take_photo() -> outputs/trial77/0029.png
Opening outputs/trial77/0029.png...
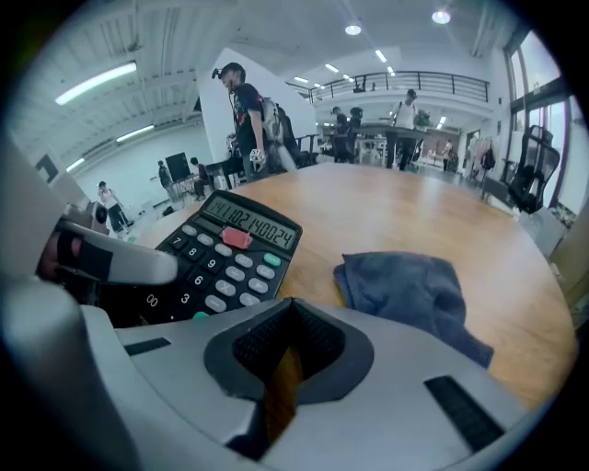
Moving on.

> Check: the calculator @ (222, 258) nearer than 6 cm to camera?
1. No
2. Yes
1.
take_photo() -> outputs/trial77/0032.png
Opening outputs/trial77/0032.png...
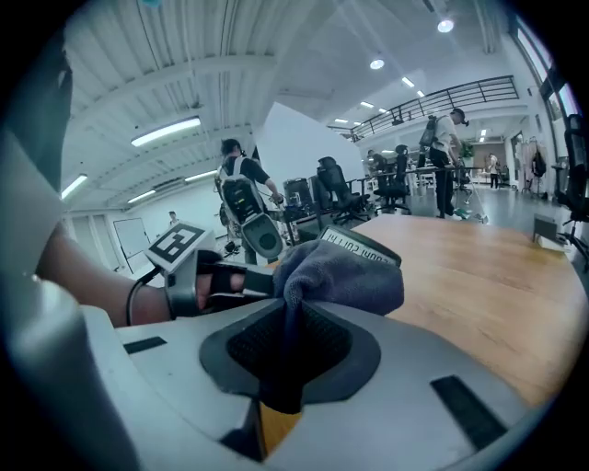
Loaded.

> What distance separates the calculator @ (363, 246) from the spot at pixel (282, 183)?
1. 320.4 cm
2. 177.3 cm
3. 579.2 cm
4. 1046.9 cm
1.
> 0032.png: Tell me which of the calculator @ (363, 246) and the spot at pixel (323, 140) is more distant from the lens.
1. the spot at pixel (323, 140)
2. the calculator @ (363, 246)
1.
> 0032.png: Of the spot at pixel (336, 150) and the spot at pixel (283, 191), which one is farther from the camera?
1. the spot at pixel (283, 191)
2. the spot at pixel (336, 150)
2.
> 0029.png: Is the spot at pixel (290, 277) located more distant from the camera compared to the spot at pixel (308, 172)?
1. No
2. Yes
1.
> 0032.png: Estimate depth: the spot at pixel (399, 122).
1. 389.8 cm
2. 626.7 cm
1.
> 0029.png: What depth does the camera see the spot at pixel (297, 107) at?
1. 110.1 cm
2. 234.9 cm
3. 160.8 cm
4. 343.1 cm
4.
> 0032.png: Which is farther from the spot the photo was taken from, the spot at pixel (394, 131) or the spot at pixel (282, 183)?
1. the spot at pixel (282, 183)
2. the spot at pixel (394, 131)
2.
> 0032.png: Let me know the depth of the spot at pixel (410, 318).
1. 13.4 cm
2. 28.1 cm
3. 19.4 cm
3.
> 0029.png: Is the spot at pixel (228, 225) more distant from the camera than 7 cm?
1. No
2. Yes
2.
